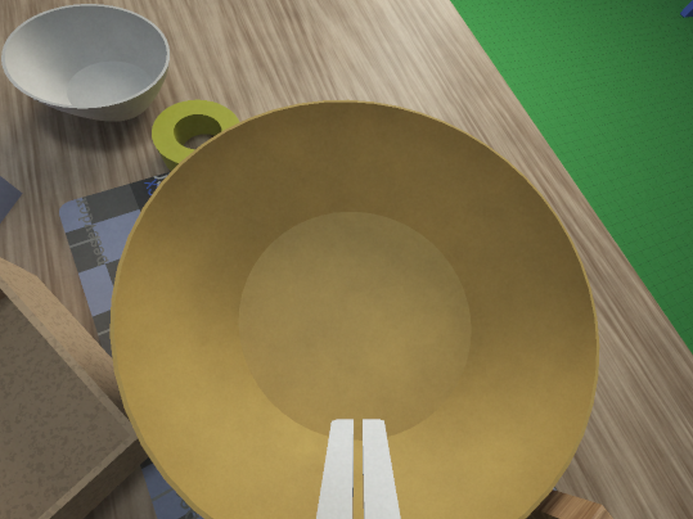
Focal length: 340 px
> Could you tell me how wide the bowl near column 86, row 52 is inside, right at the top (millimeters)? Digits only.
97
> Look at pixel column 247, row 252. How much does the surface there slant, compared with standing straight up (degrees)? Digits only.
41
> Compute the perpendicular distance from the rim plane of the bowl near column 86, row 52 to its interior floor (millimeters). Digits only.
28
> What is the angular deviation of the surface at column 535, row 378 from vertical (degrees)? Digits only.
34
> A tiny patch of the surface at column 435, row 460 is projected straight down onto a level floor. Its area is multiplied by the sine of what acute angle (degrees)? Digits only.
38
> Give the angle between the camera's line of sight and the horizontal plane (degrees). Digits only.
64
